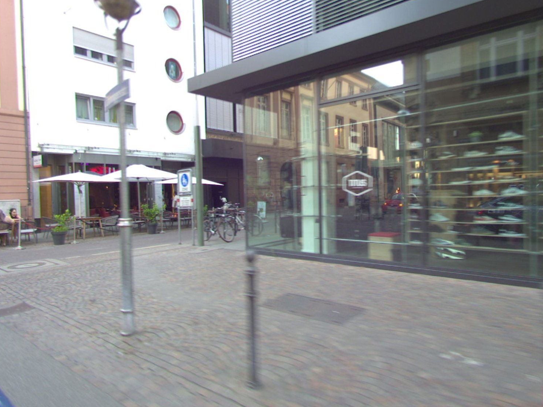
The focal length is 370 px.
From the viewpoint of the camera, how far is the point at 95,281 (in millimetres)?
17028

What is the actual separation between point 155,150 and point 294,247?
1303 centimetres

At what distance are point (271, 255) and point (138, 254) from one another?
360cm

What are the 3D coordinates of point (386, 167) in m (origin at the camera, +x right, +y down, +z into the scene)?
(3.44, -1.06, 10.97)

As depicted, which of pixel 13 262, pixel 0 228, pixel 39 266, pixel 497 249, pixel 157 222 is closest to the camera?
pixel 497 249

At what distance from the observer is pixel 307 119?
801 centimetres

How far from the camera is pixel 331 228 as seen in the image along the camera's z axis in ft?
25.7

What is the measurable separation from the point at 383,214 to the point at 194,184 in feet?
18.4

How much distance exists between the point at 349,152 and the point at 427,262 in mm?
2443

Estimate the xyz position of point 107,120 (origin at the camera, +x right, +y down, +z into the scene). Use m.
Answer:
(-7.88, -3.89, 17.63)

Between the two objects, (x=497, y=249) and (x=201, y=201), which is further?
(x=201, y=201)

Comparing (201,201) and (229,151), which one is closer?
(201,201)

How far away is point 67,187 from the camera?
1656 centimetres

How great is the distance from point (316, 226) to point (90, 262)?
206 inches

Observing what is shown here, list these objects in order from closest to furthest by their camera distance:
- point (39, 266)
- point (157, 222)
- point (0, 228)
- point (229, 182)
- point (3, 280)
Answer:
point (3, 280)
point (39, 266)
point (0, 228)
point (157, 222)
point (229, 182)

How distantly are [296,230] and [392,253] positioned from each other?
7.68ft

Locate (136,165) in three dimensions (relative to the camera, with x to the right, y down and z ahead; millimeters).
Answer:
(-6884, -1874, 18692)

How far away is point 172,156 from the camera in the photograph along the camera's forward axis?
799 inches

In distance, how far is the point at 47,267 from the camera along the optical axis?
8080mm

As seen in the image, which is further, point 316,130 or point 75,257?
point 75,257

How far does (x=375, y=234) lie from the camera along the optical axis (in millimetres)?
6872

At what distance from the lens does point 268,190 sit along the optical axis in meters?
26.4

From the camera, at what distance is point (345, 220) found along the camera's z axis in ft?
28.1
